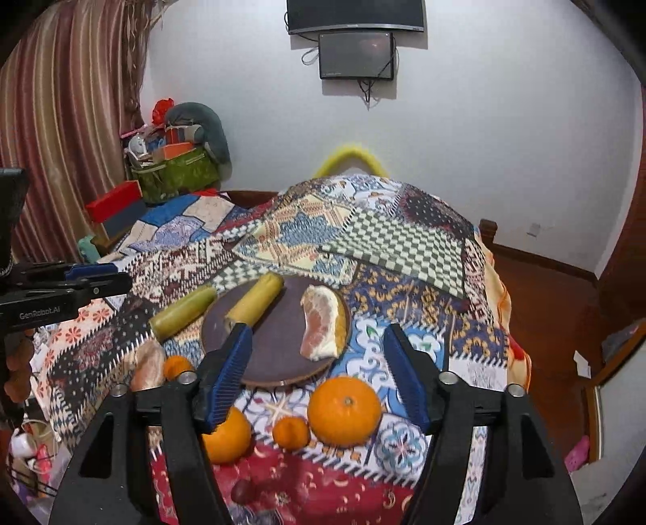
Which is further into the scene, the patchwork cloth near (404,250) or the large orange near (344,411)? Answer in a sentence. It would be the patchwork cloth.
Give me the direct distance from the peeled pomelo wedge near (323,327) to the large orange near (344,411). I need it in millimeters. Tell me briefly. approx 114 millimetres
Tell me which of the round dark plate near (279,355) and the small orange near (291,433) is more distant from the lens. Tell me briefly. The round dark plate, by depth.
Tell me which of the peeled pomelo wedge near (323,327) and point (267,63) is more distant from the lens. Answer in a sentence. It's point (267,63).
